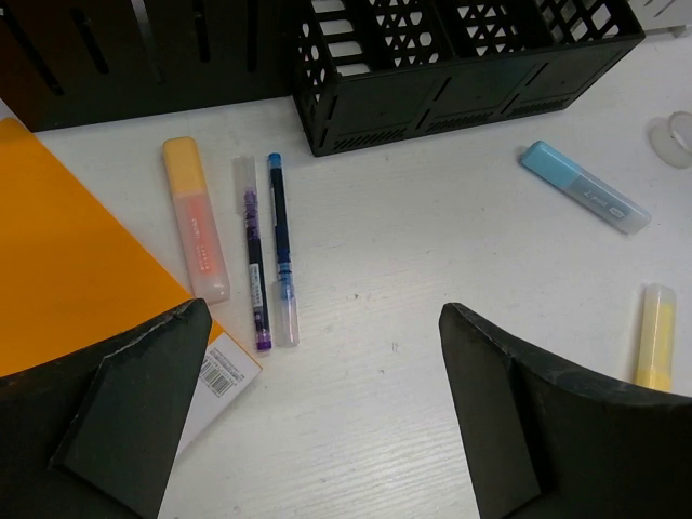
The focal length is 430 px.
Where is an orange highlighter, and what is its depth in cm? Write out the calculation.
Location: (205, 262)
Opposite edges: (176, 139), (214, 302)
Size in pixels = √((214 − 176)² + (302 − 139)²) = 167 px
Actual size ≈ 11.6 cm
Depth = focal length × actual size ÷ size in pixels = 430 × 11.6 ÷ 167 = 29.9 cm
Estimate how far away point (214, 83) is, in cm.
30.0
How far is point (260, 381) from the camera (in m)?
0.279
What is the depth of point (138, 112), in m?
0.306
